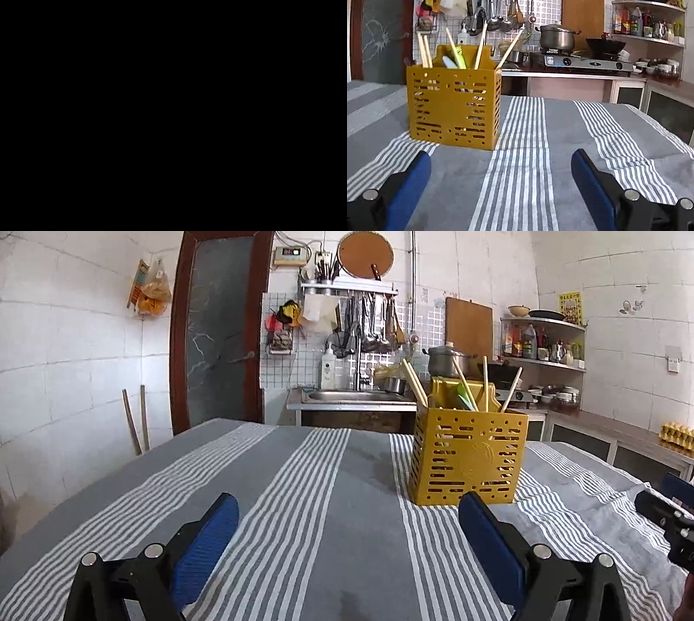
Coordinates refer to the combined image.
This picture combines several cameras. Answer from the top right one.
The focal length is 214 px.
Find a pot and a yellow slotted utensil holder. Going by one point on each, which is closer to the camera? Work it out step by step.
Pot: pixel (556, 37), depth ≈ 132.8 cm
Yellow slotted utensil holder: pixel (454, 105), depth ≈ 33.0 cm
Comparison: 33.0 < 132.8
Closer: yellow slotted utensil holder
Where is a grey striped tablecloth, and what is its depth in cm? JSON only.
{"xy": [523, 178], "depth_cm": 26.3}
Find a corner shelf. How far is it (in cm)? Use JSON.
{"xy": [651, 39], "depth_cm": 141.7}
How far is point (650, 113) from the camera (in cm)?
125.8
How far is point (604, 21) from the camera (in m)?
1.730
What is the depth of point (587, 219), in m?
0.184
